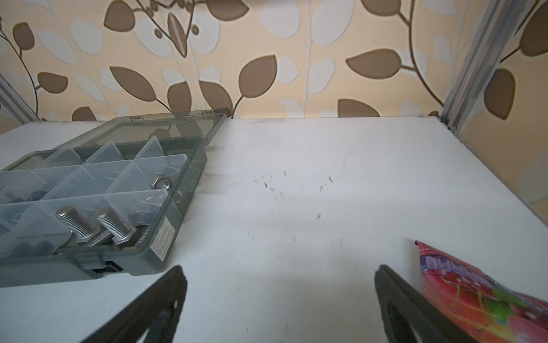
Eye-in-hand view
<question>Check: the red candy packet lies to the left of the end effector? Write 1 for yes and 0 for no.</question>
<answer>0</answer>
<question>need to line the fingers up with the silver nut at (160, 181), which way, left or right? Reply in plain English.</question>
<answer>My answer: left.</answer>
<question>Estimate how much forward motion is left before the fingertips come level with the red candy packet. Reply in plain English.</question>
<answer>0.8 centimetres from the fingertips.</answer>
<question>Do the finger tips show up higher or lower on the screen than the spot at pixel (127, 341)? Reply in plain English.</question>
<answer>In the camera image, the finger tips appear higher than the spot at pixel (127, 341).</answer>
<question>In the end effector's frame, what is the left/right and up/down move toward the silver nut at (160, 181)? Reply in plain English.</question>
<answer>Shift 16.6 centimetres left and 4.7 centimetres down.</answer>
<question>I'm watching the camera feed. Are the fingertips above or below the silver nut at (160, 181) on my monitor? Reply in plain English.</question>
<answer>In the camera image, the fingertips are below the silver nut at (160, 181).</answer>
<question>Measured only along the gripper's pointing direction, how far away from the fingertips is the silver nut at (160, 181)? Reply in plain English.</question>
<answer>17.1 centimetres or so.</answer>
